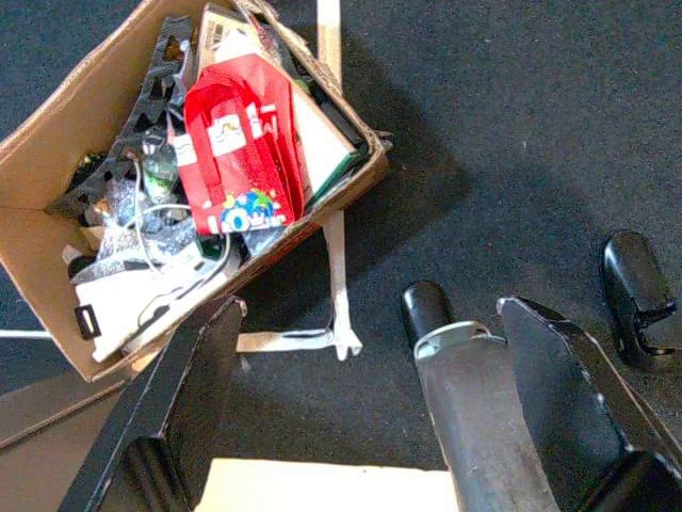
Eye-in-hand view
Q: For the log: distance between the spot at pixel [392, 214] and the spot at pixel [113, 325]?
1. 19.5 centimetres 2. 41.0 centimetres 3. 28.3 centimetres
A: 2
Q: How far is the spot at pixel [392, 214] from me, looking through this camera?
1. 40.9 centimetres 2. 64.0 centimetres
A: 2
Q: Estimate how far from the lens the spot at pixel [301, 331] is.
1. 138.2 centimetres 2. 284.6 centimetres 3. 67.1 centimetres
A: 3
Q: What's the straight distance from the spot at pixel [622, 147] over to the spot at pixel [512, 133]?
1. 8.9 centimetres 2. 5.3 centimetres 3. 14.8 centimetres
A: 3
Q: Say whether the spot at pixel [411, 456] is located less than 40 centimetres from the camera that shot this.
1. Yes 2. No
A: 2
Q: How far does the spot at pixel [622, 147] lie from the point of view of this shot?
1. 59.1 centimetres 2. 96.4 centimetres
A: 1
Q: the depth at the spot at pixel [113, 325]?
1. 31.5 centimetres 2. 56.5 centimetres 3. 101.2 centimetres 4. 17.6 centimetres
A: 2
